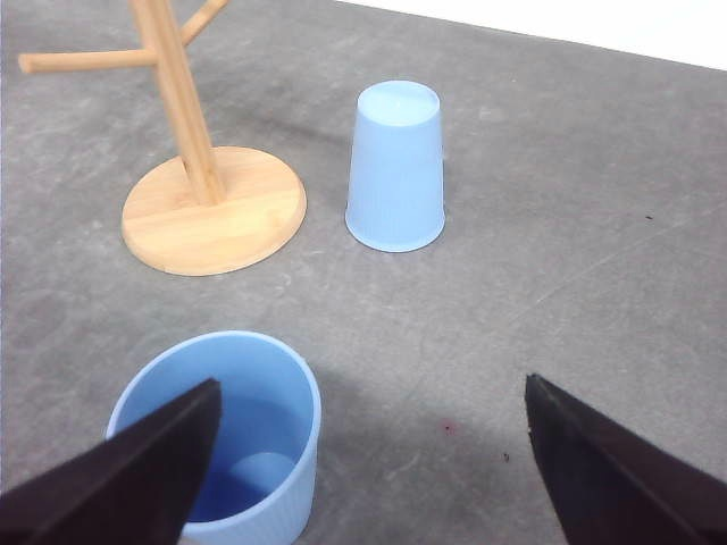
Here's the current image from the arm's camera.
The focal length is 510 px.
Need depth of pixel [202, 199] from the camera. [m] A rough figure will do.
0.42 metres, roughly.
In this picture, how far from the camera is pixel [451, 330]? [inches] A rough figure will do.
14 inches or so.
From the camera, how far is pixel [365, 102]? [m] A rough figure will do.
It's 0.35 metres away.
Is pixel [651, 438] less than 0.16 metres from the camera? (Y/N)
N.
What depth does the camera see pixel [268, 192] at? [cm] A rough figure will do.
Roughly 44 centimetres.
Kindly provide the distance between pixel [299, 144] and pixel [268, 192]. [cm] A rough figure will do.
roughly 9 centimetres
